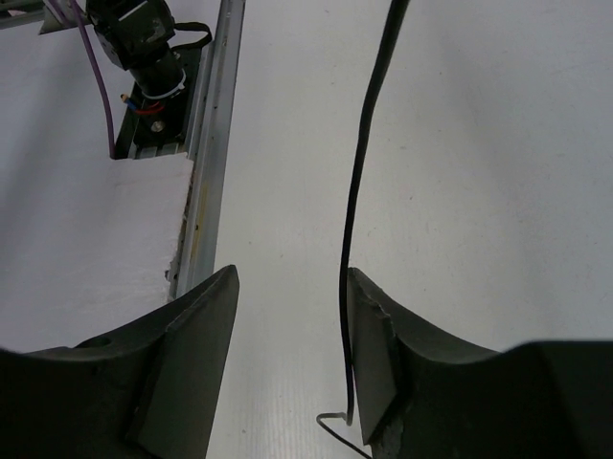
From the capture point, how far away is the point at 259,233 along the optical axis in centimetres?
38.3

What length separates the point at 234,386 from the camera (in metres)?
0.310

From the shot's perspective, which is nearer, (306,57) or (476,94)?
(476,94)

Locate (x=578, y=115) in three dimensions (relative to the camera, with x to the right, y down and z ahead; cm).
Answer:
(27.9, -12.3, 38.0)

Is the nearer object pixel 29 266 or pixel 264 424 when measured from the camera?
pixel 264 424

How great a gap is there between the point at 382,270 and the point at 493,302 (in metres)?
0.094

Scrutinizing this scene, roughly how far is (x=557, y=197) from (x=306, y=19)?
0.437 m

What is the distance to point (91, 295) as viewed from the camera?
1.256 feet

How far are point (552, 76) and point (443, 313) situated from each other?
31.0 centimetres

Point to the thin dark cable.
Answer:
(352, 203)

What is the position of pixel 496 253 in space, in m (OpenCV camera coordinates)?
(0.165, 0.016, 0.324)

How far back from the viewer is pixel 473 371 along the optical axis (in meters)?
0.042

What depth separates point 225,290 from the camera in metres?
0.124

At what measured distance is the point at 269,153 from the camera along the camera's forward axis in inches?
17.22

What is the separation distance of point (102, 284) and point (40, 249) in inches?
4.47

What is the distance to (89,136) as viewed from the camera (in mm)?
525

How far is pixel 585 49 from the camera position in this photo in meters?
0.425

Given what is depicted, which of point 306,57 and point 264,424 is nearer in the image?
point 264,424
